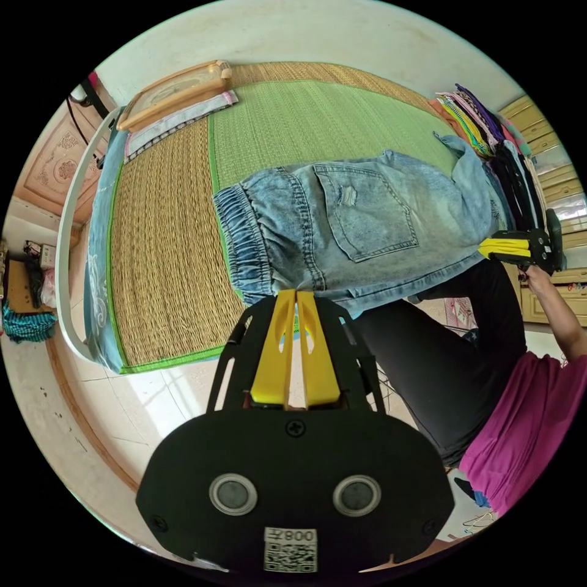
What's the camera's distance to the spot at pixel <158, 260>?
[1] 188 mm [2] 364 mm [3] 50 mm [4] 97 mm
[2] 364 mm
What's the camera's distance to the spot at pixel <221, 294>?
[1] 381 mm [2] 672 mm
[1] 381 mm
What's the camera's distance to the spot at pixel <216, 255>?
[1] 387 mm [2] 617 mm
[1] 387 mm
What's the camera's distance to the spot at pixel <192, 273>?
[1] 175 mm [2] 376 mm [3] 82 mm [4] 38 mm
[2] 376 mm
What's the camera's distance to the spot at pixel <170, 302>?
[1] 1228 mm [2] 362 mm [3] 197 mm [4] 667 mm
[2] 362 mm
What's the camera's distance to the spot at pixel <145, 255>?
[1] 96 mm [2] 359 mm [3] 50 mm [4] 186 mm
[2] 359 mm
